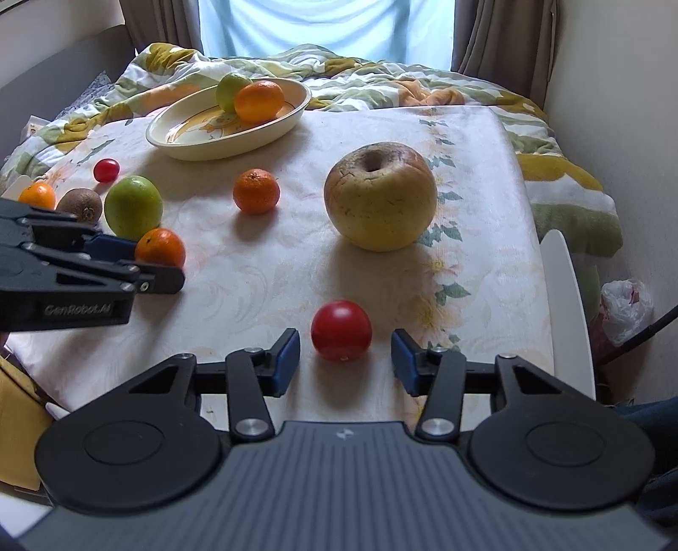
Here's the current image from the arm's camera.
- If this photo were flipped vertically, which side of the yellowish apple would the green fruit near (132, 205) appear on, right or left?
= left
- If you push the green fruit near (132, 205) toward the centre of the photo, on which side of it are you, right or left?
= left
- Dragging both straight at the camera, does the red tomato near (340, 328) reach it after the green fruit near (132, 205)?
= no
